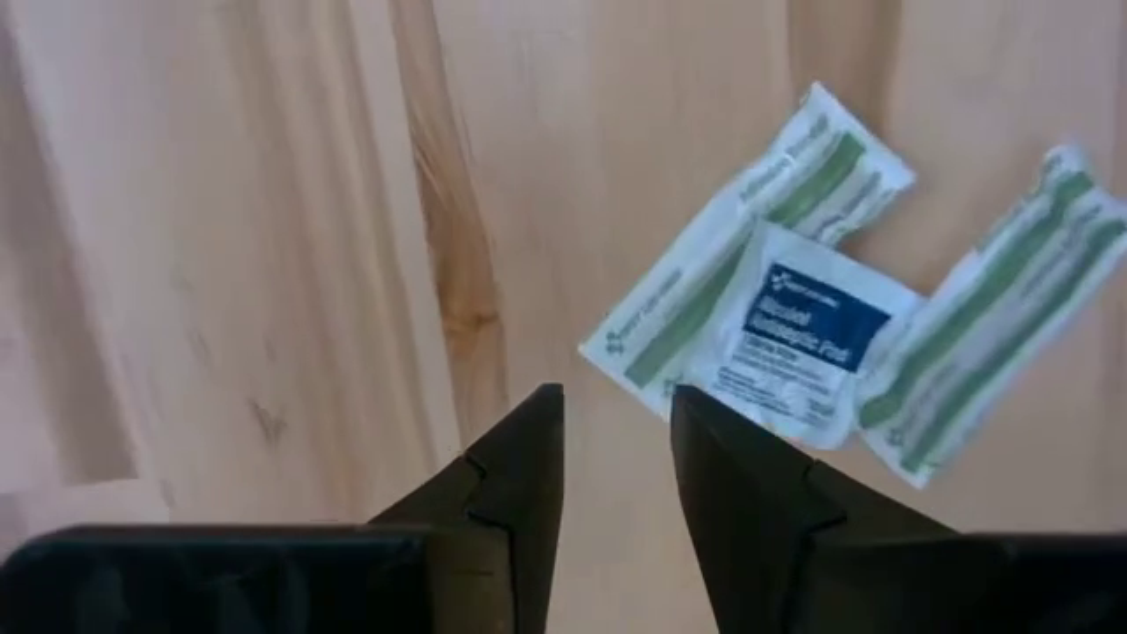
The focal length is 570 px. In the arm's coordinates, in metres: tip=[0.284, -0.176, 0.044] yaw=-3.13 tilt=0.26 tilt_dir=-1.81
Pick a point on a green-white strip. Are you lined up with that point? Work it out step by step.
Green-white strip: at (1011, 263)
Spot straight below the gripper: (595, 377)
Offset right in the picture ~ 0.111 m
Offset up in the picture ~ 0.030 m
Picture right, in the arm's axes = (cos(yaw), sin(yaw)) = (cos(-3.13), sin(-3.13)) = (-1.000, -0.012)
Picture up, in the arm's axes = (-sin(yaw), cos(yaw)) = (0.012, -1.000)
Move = offset right * picture right + offset up * picture up = 0.111 * (-1.000, -0.012) + 0.030 * (0.012, -1.000) = (-0.111, -0.031) m
Goal = tip + move = (0.284, -0.176) + (-0.111, -0.031) = (0.173, -0.207) m
Distance to move = sqrt((-0.111)**2 + (-0.031)**2) = 0.115 m
Lined up (within 0.02 m)? 0.115 >= 0.02, so no
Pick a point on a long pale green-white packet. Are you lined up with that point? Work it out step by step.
Long pale green-white packet: at (1008, 298)
Spot straight below the gripper: (595, 377)
Offset right in the picture ~ 0.113 m
Offset up in the picture ~ 0.021 m
Picture right, in the arm's axes = (cos(yaw), sin(yaw)) = (cos(-3.13), sin(-3.13)) = (-1.000, -0.012)
Picture up, in the arm's axes = (-sin(yaw), cos(yaw)) = (0.012, -1.000)
Move = offset right * picture right + offset up * picture up = 0.113 * (-1.000, -0.012) + 0.021 * (0.012, -1.000) = (-0.113, -0.022) m
Goal = tip + move = (0.284, -0.176) + (-0.113, -0.022) = (0.171, -0.198) m
Distance to move = sqrt((-0.113)**2 + (-0.022)**2) = 0.115 m
Lined up (within 0.02 m)? 0.115 >= 0.02, so no
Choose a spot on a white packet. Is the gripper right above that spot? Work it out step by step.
White packet: at (812, 314)
Spot straight below the gripper: (595, 377)
Offset right in the picture ~ 0.056 m
Offset up in the picture ~ 0.017 m
Picture right, in the arm's axes = (cos(yaw), sin(yaw)) = (cos(-3.13), sin(-3.13)) = (-1.000, -0.012)
Picture up, in the arm's axes = (-sin(yaw), cos(yaw)) = (0.012, -1.000)
Move = offset right * picture right + offset up * picture up = 0.056 * (-1.000, -0.012) + 0.017 * (0.012, -1.000) = (-0.056, -0.018) m
Goal = tip + move = (0.284, -0.176) + (-0.056, -0.018) = (0.228, -0.194) m
Distance to move = sqrt((-0.056)**2 + (-0.018)**2) = 0.059 m
Lined up (within 0.02 m)? 0.059 >= 0.02, so no
